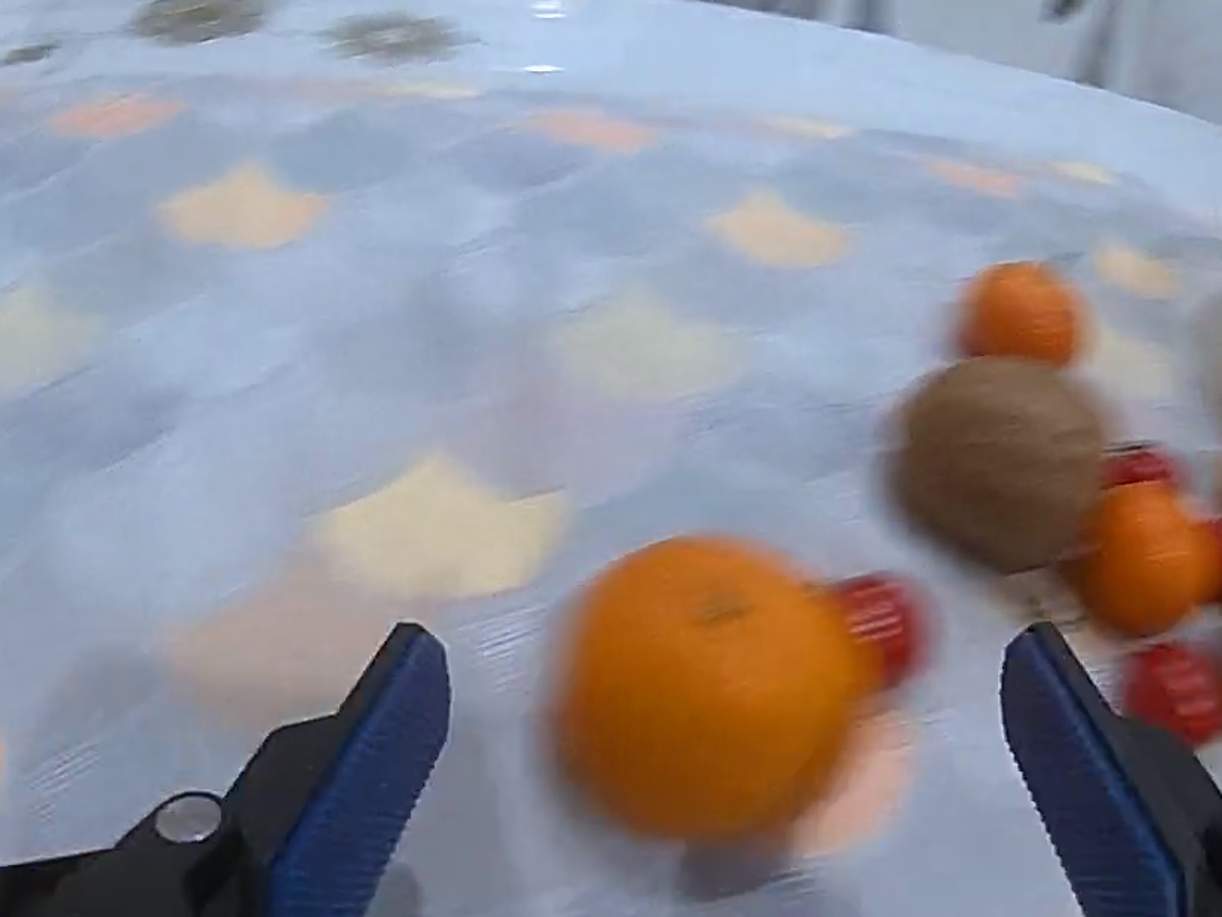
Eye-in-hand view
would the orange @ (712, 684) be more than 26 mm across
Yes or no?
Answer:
yes
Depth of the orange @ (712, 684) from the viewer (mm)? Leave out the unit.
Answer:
138
